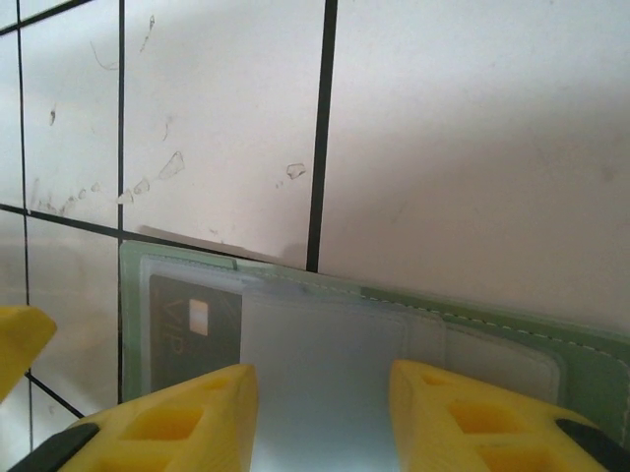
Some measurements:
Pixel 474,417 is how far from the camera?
2.8 in
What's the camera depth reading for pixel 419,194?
3.6 in
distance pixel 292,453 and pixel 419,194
3.1 in
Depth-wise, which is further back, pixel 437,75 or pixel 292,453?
Pixel 292,453
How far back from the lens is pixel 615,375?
2.8 in
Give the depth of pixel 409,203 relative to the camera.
3.7 in
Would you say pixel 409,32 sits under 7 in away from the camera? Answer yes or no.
Yes
